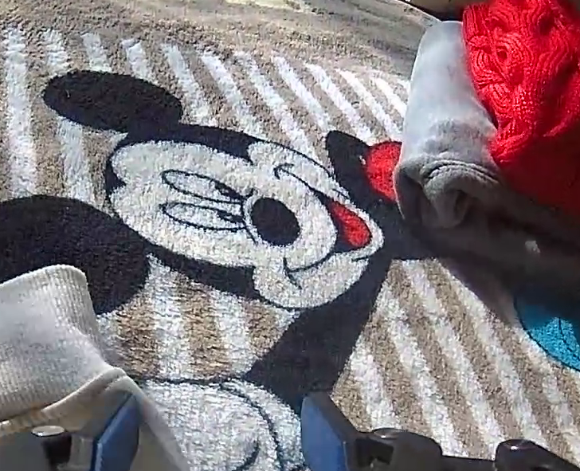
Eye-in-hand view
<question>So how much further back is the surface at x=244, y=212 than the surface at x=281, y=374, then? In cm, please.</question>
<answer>5.0 cm.</answer>
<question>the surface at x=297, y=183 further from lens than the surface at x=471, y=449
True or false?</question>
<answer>True.</answer>
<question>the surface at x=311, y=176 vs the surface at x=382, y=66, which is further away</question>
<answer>The surface at x=382, y=66.</answer>
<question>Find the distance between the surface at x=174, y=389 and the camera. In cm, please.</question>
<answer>19.1 cm.</answer>
